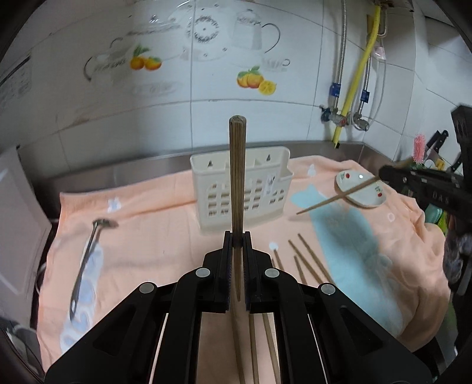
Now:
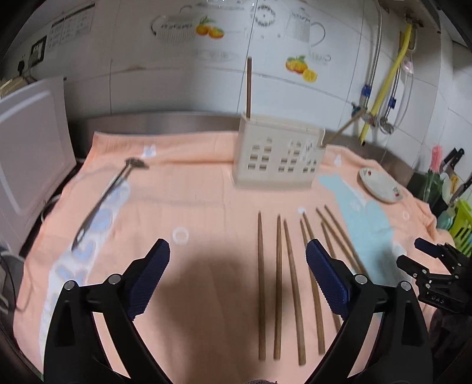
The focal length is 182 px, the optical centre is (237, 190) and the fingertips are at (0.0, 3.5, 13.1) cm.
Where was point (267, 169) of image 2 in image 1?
[230, 212]
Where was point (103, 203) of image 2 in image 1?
[83, 273]
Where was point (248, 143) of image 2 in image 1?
[203, 193]
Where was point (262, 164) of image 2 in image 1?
[224, 209]
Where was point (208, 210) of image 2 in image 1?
[177, 265]
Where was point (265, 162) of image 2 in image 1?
[225, 206]
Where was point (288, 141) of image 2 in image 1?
[246, 182]
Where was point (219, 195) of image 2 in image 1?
[186, 245]
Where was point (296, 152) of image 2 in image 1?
[258, 189]
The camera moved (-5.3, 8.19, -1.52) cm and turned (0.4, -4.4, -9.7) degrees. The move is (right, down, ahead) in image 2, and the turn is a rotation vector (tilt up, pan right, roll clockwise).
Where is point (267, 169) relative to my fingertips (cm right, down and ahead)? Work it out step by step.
Same point in image 1: (230, 212)
Lens distortion: small
With the camera's turn undone = (230, 212) rotated by (-0.4, 4.4, 9.7) degrees = (240, 213)
Shift in y = 213 − 169 = 44 px
Pixels from centre = 213 − 190 = 23 px
Depth = (focal length × move down − pixels from centre × move ahead) / shift = (182 × 8.19 − 23 × (-1.52)) / 44 = (1490.58 − (-34.96)) / 44 = 1525.54 / 44 = 34.7 cm
Right of the camera = (x − centre x) × depth / focal length = (267 − 237) × 34.7 / 182 = 5.7 cm
Down from the camera = (y − centre y) × depth / focal length = (169 − 190) × 34.7 / 182 = -4.0 cm
From the fingertips = (right, down, depth) − fingertips = (5.7, -4.0, 34.7) − (0.0, 3.5, 13.1) = (5.7, -7.5, 21.6) cm
Between the fingers? no
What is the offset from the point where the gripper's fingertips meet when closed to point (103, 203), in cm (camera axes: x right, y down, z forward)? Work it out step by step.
Same point in image 1: (83, 273)
Lens distortion: too large to triangulate
Estimated depth ≈ 25.1 cm
Right of the camera ≈ -23.0 cm
Down from the camera ≈ 2.2 cm
From the fingertips = (right, down, depth) − fingertips = (-23.0, 2.2, 25.1) − (0.0, 3.5, 13.1) = (-23.0, -1.3, 12.0) cm
Between the fingers? no
